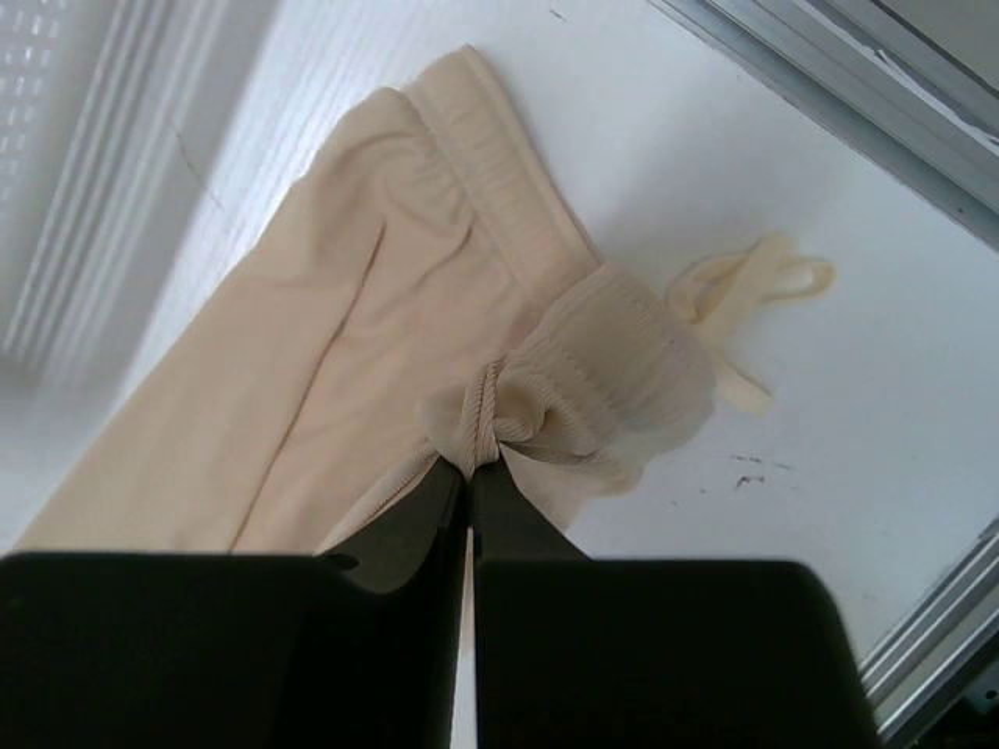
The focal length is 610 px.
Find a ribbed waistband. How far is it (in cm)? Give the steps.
Pixel: (459, 97)
Edge pixels: (470, 196), (536, 157)
Apparent size = √((536 − 470)² + (196 − 157)²) = 77 px
Actual size ≈ 3.1 cm
Depth = focal length × actual size / apparent size = 610 × 3.1 / 77 = 24.6 cm
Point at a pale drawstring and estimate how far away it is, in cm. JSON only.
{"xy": [723, 289], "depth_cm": 26.9}
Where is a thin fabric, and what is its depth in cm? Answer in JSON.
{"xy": [422, 311], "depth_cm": 26.4}
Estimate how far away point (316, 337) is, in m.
0.264
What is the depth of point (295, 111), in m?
0.243
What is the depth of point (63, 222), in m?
0.253
